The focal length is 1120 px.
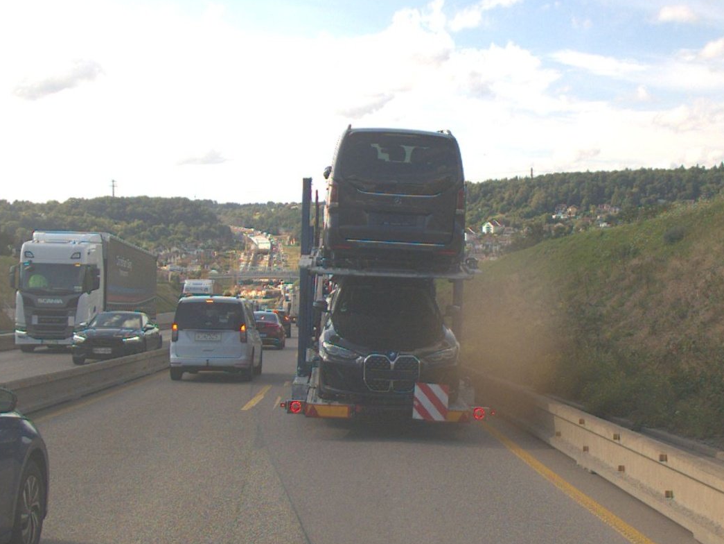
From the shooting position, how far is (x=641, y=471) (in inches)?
388

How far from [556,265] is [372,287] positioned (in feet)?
151

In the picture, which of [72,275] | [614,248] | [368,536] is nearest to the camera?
[368,536]

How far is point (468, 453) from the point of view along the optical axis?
42.1 ft

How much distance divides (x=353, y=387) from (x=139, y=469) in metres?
3.44

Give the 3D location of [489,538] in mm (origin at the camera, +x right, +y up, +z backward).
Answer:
(896, -1785, -7805)

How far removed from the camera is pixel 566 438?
13091mm

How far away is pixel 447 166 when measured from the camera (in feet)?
46.5

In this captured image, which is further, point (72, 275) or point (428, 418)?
point (72, 275)

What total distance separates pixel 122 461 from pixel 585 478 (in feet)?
15.5

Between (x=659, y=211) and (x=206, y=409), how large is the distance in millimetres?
42254

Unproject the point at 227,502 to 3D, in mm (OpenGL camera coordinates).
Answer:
(-1116, -1817, -9236)

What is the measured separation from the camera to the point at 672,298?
33.5m

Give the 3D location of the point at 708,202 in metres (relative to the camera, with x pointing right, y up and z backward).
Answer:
(15.04, 2.89, -48.52)

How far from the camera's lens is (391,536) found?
313 inches

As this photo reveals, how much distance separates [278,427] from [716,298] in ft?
60.8

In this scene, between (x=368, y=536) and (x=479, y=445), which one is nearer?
(x=368, y=536)

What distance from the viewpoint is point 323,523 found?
8318mm

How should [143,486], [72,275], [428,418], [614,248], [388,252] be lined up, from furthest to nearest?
[614,248]
[72,275]
[388,252]
[428,418]
[143,486]

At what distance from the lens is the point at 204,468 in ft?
37.1

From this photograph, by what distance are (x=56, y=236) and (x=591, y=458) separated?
3227 cm

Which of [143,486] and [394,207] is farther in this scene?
[394,207]

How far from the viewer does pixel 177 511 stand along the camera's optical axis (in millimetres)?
8697
